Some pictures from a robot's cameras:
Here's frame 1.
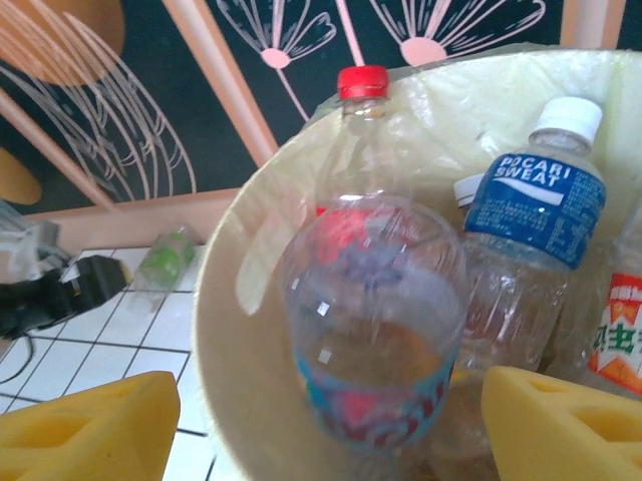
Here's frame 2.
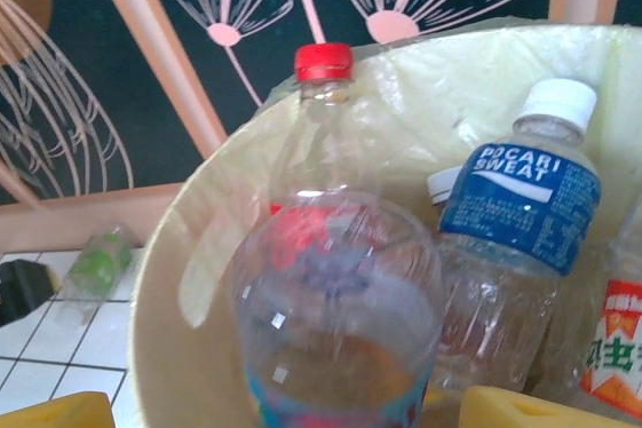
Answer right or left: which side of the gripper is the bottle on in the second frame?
right
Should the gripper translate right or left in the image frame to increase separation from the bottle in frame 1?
left
